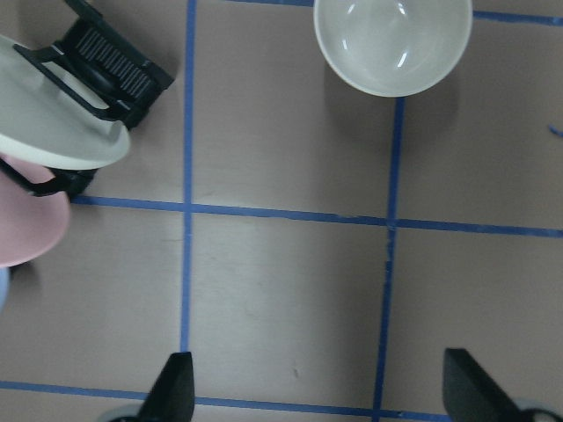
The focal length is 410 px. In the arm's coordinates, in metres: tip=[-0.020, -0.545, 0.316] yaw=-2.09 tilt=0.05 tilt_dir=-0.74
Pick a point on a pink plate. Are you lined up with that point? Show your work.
Pink plate: pixel (33, 223)
Spot straight below the gripper: (294, 242)
Error right in the image ≈ -0.268 m
Error up in the image ≈ 0.036 m
Image right, in the arm's axes = (cos(yaw), sin(yaw)) = (cos(-2.09), sin(-2.09)) = (-0.496, -0.868)
Image up, in the arm's axes = (-sin(yaw), cos(yaw)) = (0.868, -0.496)
Move = error right × image right + error up × image up = -0.268 × (-0.496, -0.868) + 0.036 × (0.868, -0.496) = (0.164, 0.215) m
Goal = tip + move = (-0.020, -0.545) + (0.164, 0.215) = (0.144, -0.330) m
Distance to move = √(0.164² + 0.215²) = 0.270 m
Lined up (within 0.02 m)? 0.270 ≥ 0.02, so no
